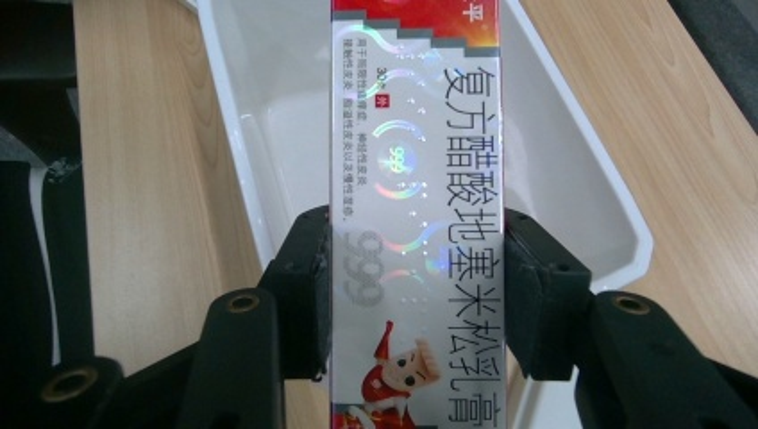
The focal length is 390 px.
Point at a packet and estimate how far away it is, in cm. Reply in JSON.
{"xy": [417, 370], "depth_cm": 8.6}
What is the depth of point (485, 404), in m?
0.09
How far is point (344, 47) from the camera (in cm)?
9.2
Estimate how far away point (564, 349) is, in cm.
7.4
